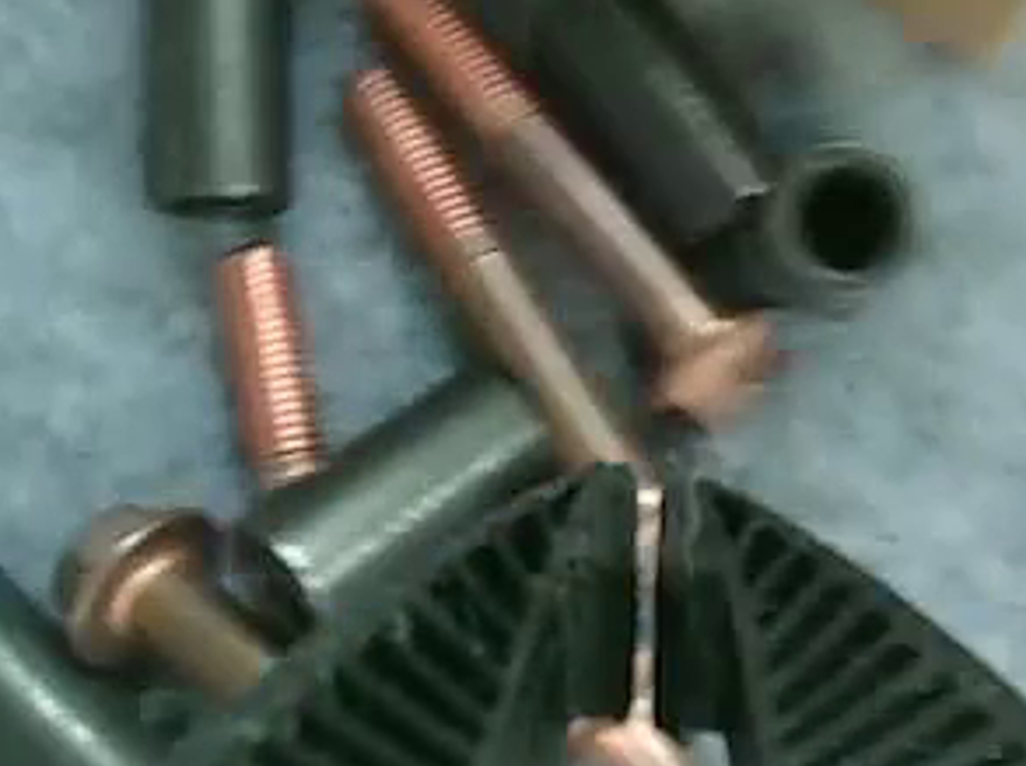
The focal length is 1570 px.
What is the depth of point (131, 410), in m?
0.196
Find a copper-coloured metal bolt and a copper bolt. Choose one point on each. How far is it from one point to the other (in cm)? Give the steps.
Copper-coloured metal bolt: pixel (719, 358), depth ≈ 18.7 cm
Copper bolt: pixel (134, 592), depth ≈ 18.0 cm
Difference in the image plane ≈ 7.1 cm
Depth difference = 18.7 - 18.0 = 0.7 cm
Straight-line distance = √(difference in the image plane² + depth difference²) = √(7.1² + 0.7²) = 7.1 cm
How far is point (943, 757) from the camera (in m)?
0.094
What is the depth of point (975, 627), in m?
0.195
